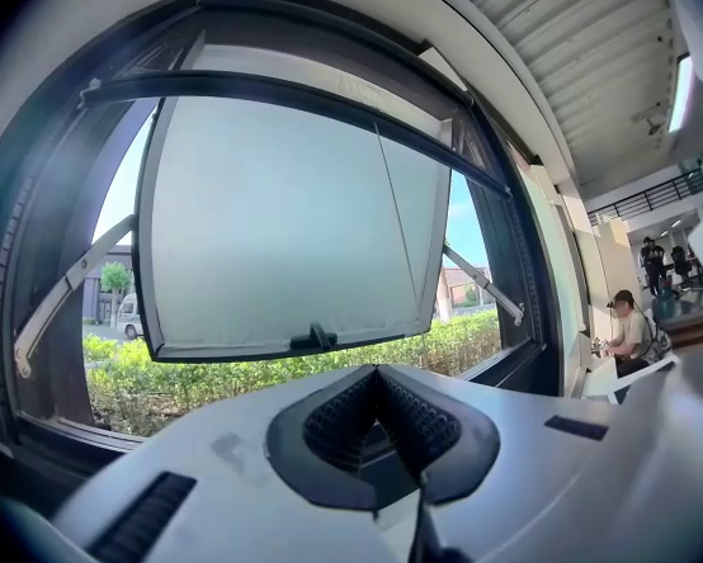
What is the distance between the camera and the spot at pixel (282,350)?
43.9 centimeters

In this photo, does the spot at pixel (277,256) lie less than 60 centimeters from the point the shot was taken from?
yes

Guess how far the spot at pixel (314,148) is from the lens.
39.4 centimeters

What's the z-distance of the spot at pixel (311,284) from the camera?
45.7 centimeters

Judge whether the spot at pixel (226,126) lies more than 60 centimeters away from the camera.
no

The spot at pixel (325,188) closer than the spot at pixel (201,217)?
no

